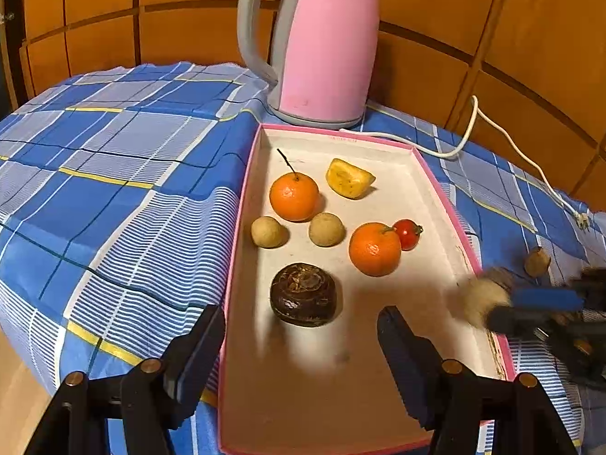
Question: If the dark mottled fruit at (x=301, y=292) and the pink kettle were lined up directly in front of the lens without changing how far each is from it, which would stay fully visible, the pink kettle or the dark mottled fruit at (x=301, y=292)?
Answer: the dark mottled fruit

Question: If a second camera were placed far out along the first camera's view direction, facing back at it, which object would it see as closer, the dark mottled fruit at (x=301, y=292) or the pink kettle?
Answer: the pink kettle

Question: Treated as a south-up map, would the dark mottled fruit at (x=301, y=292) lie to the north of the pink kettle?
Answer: yes

